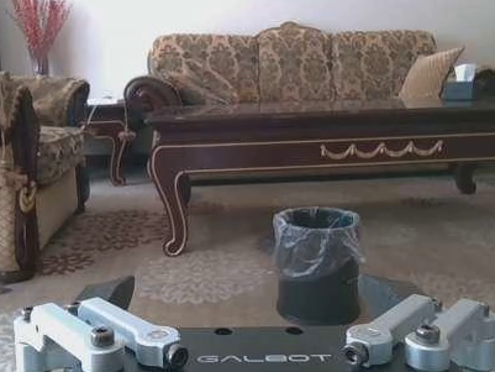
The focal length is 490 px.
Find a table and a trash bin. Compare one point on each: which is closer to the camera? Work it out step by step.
Table: at (369, 135), depth ≈ 175.2 cm
Trash bin: at (319, 247), depth ≈ 121.0 cm
Depths: 121.0 < 175.2
Closer: trash bin
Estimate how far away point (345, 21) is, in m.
3.707
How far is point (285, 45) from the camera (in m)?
3.443
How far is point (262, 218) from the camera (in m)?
2.227
